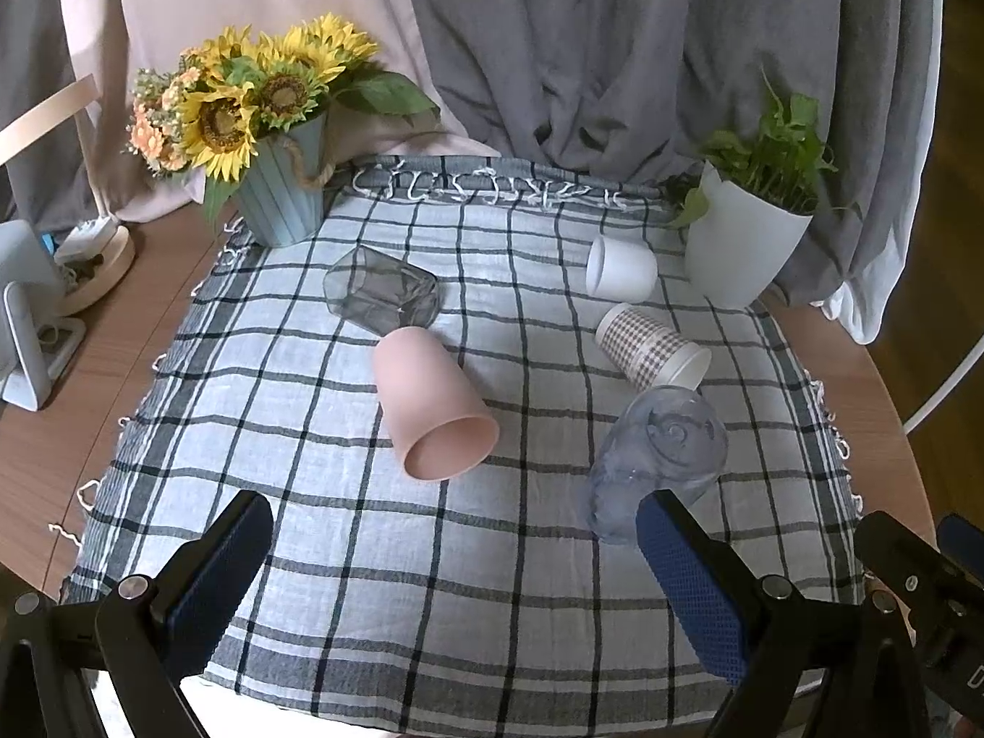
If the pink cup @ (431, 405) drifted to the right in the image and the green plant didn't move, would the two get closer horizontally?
yes

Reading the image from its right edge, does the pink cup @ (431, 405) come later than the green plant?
yes

